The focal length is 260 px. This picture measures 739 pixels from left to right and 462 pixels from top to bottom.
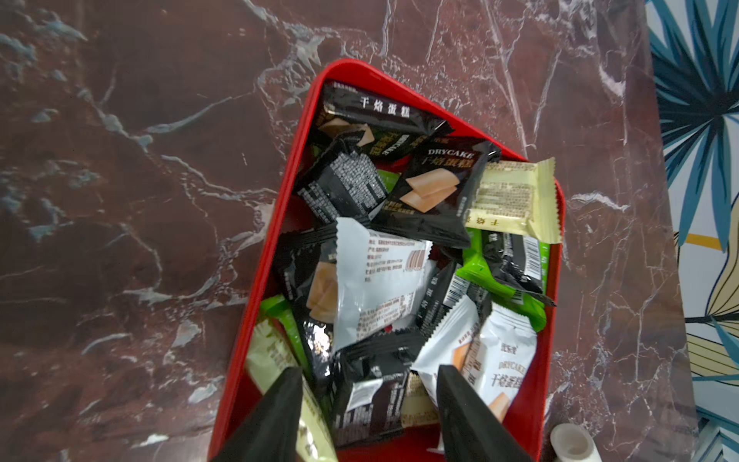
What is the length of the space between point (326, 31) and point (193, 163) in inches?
4.79

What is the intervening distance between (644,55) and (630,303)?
34.2 cm

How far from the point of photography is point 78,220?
0.123 meters

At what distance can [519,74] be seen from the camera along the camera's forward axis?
0.261 metres

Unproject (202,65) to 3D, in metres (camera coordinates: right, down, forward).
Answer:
(-0.094, -0.087, 0.147)

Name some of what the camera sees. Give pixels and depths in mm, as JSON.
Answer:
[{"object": "black packet", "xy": [372, 400], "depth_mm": 138}]

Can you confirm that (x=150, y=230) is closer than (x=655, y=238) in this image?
Yes

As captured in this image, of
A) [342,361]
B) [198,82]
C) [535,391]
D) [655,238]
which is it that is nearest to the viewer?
[342,361]

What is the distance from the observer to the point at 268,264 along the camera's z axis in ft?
0.338

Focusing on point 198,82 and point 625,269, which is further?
point 625,269

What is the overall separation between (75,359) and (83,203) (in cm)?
6.8

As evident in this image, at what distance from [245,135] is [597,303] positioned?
1.287ft

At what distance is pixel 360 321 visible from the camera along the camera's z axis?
0.117 metres

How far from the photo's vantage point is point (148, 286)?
0.434ft

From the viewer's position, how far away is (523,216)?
0.148 m

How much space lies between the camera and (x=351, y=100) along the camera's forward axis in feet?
0.429

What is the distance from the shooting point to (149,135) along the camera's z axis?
0.136 meters

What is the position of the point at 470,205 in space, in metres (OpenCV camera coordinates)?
(0.052, -0.012, 0.133)
